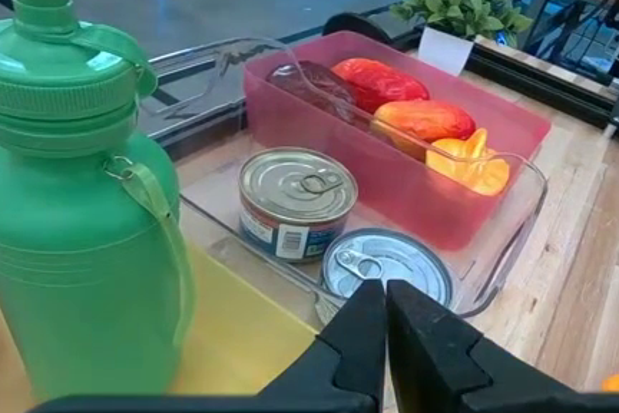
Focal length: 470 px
Relative to the green bottle at (68, 187), is the tin can at (297, 187) closer to or farther from the camera?
farther
With the tin can at (297, 187) as the goal, is the required motion of the green bottle at (68, 187) to the left or to the right in the image?
right
is the tin can at (297, 187) less than 3.5 cm across
no
